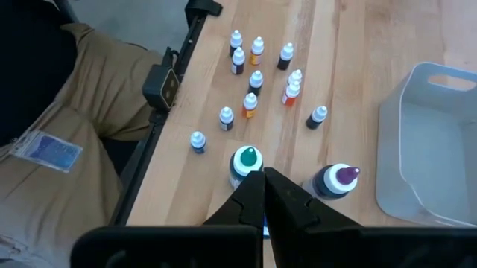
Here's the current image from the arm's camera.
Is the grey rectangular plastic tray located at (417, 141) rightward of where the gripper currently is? Yes
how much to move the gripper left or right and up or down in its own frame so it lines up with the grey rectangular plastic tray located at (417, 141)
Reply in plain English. The sideways and vertical offset from the gripper's axis to the grey rectangular plastic tray located at (417, 141) is 9.8 inches to the right and 3.0 inches down.
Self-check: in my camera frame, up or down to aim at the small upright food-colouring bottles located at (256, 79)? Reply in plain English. It has to go up to point at the small upright food-colouring bottles located at (256, 79).
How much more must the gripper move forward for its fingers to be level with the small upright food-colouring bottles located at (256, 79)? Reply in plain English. It's 9.5 inches.
